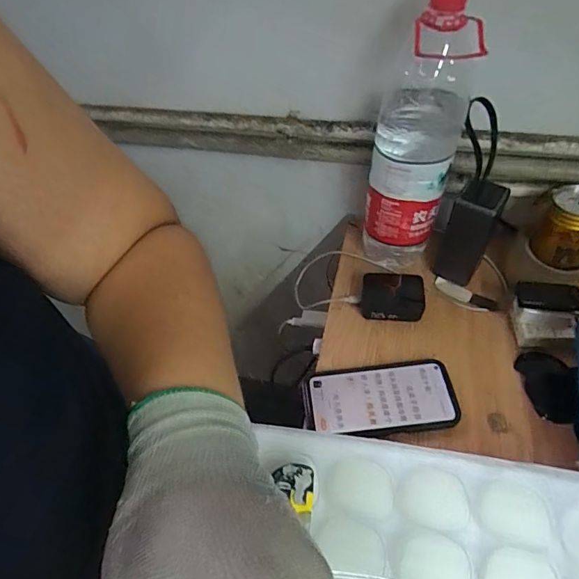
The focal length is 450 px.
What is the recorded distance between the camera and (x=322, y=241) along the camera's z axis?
763mm

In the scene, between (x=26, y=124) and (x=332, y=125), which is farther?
(x=332, y=125)

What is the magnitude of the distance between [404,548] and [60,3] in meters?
0.70

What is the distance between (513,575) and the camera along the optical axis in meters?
0.30

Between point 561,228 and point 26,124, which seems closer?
point 26,124

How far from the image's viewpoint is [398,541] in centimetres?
31.6

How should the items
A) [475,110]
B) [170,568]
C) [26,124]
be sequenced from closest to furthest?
[170,568], [26,124], [475,110]

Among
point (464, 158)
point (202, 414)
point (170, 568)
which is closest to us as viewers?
point (170, 568)

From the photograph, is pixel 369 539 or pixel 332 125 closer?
pixel 369 539

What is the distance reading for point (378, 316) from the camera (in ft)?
1.86

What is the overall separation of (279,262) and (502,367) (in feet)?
1.44

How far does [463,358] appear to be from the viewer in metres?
0.53

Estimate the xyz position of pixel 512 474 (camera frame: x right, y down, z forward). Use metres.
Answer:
(0.173, 0.144, 0.336)

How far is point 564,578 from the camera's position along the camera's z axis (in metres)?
0.29

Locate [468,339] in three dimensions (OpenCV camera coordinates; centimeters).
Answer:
(22.1, 6.2, 54.9)

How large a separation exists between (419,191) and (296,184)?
195 millimetres

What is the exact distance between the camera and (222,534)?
0.14 meters

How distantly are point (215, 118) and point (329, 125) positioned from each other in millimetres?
151

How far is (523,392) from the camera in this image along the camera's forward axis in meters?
0.50

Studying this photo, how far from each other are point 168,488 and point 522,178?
581 mm

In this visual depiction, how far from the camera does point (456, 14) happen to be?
39.7 cm

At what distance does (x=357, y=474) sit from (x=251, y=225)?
1.681 feet

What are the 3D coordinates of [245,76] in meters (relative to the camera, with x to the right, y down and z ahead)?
(-0.058, -0.279, 0.611)
